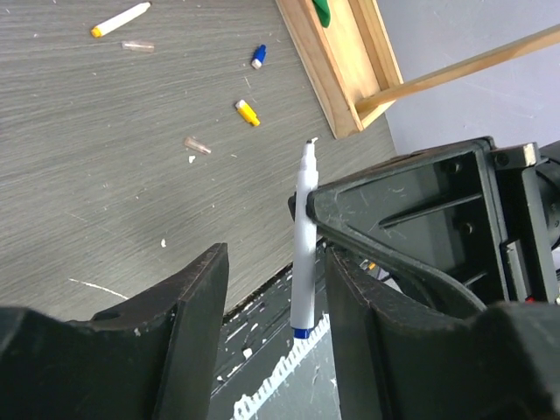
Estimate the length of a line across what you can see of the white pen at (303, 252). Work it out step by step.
True size ≈ 8.3 cm
Opposite edges: (302, 338), (306, 142)
Size in pixels = √((306 - 302)² + (338 - 142)²) = 196 px
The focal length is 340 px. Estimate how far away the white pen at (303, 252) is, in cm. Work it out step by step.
Depth = focal length · true size / size in pixels = 340 · 8.3 / 196 = 14.4 cm
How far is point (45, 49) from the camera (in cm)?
31.5
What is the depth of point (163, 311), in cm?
7.4
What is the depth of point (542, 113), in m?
0.636
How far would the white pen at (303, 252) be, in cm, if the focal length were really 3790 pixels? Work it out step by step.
Depth = focal length · true size / size in pixels = 3790 · 8.3 / 196 = 160.5 cm
